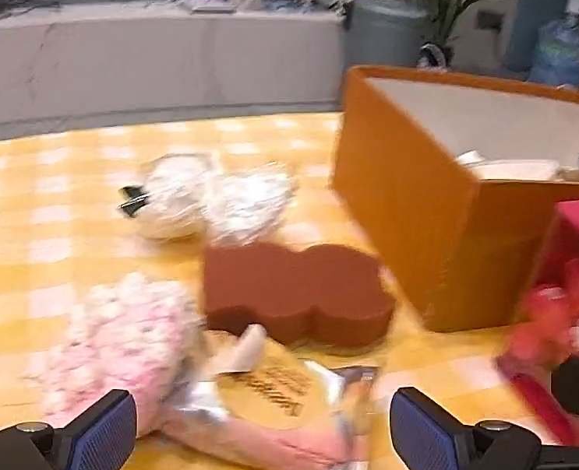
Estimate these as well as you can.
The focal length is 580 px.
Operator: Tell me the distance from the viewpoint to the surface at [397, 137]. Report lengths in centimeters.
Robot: Approximately 40.4 cm
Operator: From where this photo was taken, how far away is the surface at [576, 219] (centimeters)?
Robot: Approximately 28.7 cm
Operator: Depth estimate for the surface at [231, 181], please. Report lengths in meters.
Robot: Approximately 0.396 m
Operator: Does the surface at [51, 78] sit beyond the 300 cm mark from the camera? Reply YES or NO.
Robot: NO
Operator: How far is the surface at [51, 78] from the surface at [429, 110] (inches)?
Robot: Approximately 54.3 in
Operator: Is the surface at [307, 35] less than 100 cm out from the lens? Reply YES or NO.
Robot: NO
